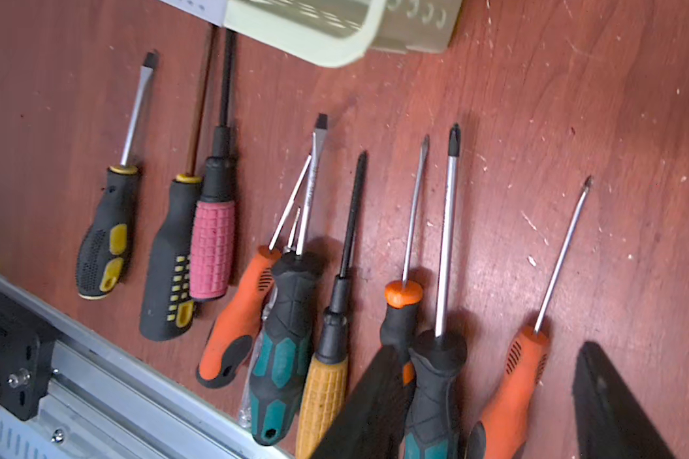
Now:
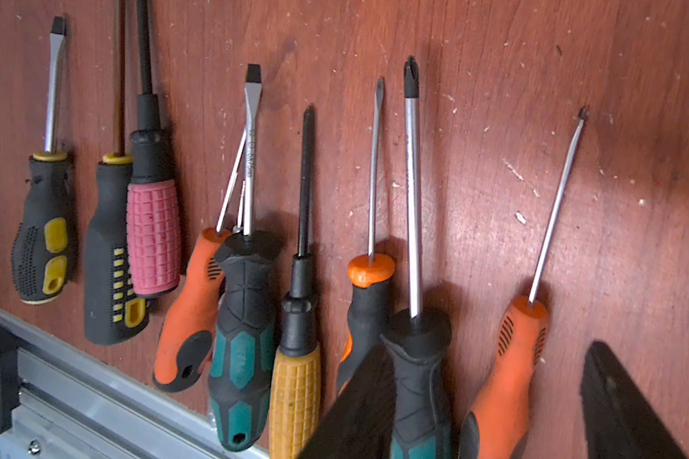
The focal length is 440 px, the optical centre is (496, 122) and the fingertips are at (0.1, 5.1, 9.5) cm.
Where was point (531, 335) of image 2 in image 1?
[535, 359]
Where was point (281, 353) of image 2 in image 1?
[317, 359]
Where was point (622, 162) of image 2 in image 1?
[616, 223]
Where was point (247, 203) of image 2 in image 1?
[301, 227]
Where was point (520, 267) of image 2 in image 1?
[528, 302]
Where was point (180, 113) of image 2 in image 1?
[247, 145]
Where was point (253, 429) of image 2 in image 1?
[284, 426]
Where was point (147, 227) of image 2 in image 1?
[210, 240]
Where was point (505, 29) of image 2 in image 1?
[532, 110]
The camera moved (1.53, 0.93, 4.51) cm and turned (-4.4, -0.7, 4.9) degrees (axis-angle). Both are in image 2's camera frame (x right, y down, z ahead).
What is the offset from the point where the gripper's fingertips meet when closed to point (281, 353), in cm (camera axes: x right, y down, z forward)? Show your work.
Match in image 1: (317, 359)
Lens distortion: small
Without the rotation = (317, 359) rotated by (4.4, 0.7, -4.9) degrees = (348, 329)
Disparity in x = 348 − 281 = 67 px
Pixels from centre = 348 − 496 = -148 px
Depth = (focal length × move right − pixels from centre × move ahead) ÷ disparity = (440 × 1.53 − (-148) × 4.51) ÷ 67 = (673.2 − (-667.48)) ÷ 67 = 1340.68 ÷ 67 = 20.0 cm
Right of the camera ≈ -9.8 cm
Down from the camera ≈ 9.8 cm
From the fingertips = (right, down, depth) − fingertips = (-9.8, 9.8, 20.0) − (0.1, 5.1, 9.5) = (-9.9, 4.7, 10.5) cm
Would closing now pinch that exact spot? no
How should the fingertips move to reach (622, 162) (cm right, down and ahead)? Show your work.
Match in image 1: (616, 223)
Lens distortion: small, but non-square pixels can throw off triangulation
Depth by eye ≈ 16.1 cm
Right of the camera = (x − centre x) × depth ÷ focal length = (622 − 496) × 16.1 ÷ 440 = 4.6 cm
Down from the camera = (y − centre y) × depth ÷ focal length = (162 − 122) × 16.1 ÷ 440 = 1.5 cm
From the fingertips = (right, down, depth) − fingertips = (4.6, 1.5, 16.1) − (0.1, 5.1, 9.5) = (4.5, -3.6, 6.6) cm
Would closing now pinch that exact spot? no
